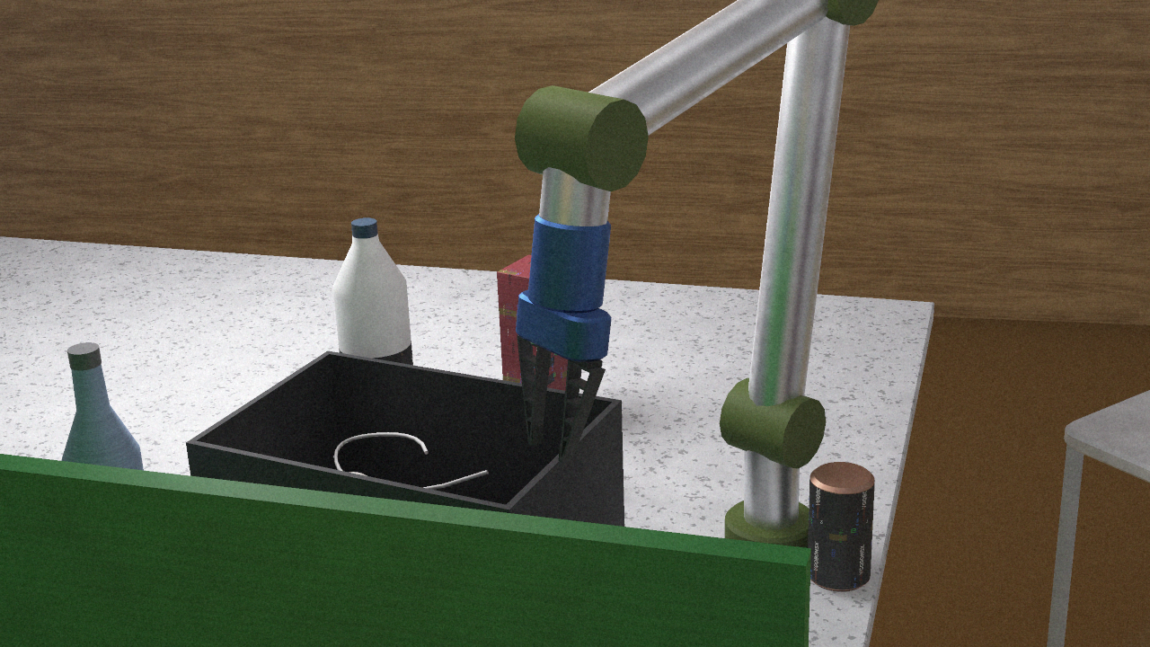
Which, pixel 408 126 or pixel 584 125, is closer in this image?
pixel 584 125

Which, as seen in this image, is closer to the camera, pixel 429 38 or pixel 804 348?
pixel 804 348

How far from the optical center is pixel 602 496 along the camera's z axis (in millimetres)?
1608

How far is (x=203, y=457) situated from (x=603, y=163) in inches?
23.00

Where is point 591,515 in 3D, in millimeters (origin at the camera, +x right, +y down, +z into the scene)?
(18, 203, 1588)

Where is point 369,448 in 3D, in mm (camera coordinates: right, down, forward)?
(-245, 150, 1793)

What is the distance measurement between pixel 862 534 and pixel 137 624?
0.792 metres

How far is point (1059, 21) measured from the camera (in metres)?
3.792

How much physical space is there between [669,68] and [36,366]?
1280 millimetres

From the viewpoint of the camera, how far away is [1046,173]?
3.942 meters

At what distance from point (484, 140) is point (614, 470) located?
267.8cm

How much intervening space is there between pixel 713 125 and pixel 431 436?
2473mm

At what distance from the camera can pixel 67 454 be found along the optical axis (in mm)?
1483

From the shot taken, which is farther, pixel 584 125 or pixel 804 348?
pixel 804 348

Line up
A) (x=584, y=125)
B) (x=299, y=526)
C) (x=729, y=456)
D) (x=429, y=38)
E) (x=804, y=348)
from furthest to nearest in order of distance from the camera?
(x=429, y=38) > (x=729, y=456) > (x=804, y=348) > (x=584, y=125) > (x=299, y=526)

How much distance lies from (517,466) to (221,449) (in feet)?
1.120

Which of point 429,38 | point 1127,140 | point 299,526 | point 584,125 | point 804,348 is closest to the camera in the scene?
point 299,526

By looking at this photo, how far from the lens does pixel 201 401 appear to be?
2.066 m

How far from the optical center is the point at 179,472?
187.1 centimetres

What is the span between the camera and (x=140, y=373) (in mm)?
2163

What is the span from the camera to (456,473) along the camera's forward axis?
5.734 feet

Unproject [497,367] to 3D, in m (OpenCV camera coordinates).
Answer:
(-0.111, 0.062, 2.141)

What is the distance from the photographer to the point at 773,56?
13.001ft
